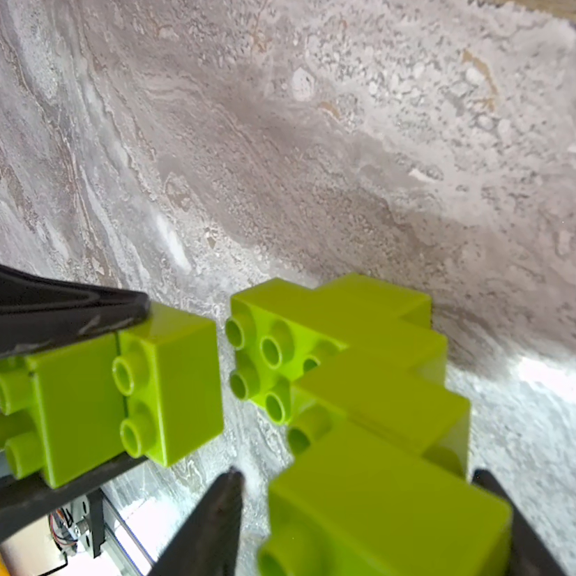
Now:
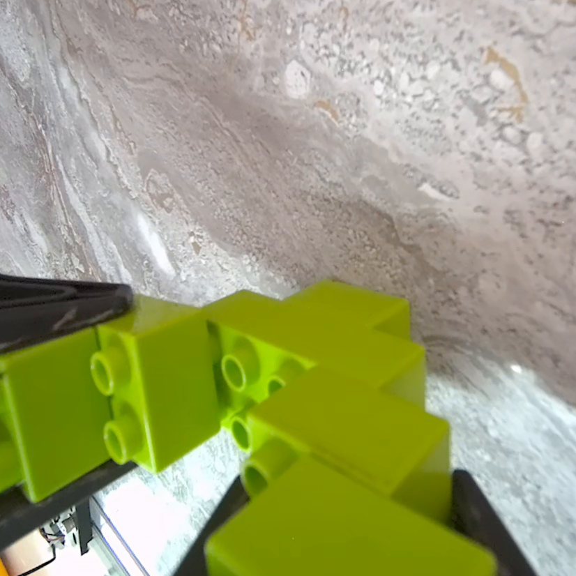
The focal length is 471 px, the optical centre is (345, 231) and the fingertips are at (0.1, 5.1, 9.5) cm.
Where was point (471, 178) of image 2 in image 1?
[452, 162]
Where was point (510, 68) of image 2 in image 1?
[482, 66]
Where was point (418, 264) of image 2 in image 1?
[410, 241]
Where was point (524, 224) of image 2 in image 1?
[497, 198]
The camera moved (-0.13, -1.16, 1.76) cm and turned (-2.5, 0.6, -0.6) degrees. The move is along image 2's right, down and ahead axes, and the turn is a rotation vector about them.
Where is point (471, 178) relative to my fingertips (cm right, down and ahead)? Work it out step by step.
Match in image 1: (452, 162)
Lens distortion: small
Without the rotation = (452, 162) rotated by (2.5, -0.6, 0.6) degrees = (448, 142)
Parallax in y = 142 - 178 = -36 px
Pixels from centre = 142 - 231 = -89 px
Depth = (focal length * move down - pixels from centre * move ahead) / parallax = (471 * (-1.16) - (-89) * 1.76) / (-36) = (-546.36 - (-156.64)) / (-36) = -389.72 / (-36) = 10.8 cm
Right of the camera = (x - centre x) * depth / focal length = (471 - 345) * 10.8 / 471 = 2.9 cm
Down from the camera = (y - centre y) * depth / focal length = (178 - 231) * 10.8 / 471 = -1.2 cm
From the fingertips = (right, down, depth) - fingertips = (2.9, -1.2, 10.8) - (0.1, 5.1, 9.5) = (2.8, -6.3, 1.3) cm
If I closed now, would that point be between the fingertips? no
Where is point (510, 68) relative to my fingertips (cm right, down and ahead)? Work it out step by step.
Match in image 1: (482, 66)
Lens distortion: small
Without the rotation = (482, 66) rotated by (2.5, -0.6, 0.6) degrees = (481, 45)
Parallax in x = 481 - 510 = -29 px
Pixels from centre = 481 - 345 = 136 px
Depth = (focal length * move right - pixels from centre * move ahead) / parallax = (471 * (-0.13) - 136 * 1.76) / (-29) = (-61.23 - 239.36) / (-29) = -300.59 / (-29) = 10.4 cm
Right of the camera ~ 3.6 cm
Down from the camera ~ -3.3 cm
From the fingertips = (right, down, depth) - fingertips = (3.6, -3.3, 10.4) - (0.1, 5.1, 9.5) = (3.5, -8.4, 0.9) cm
If I closed now, would that point be between the fingertips? no
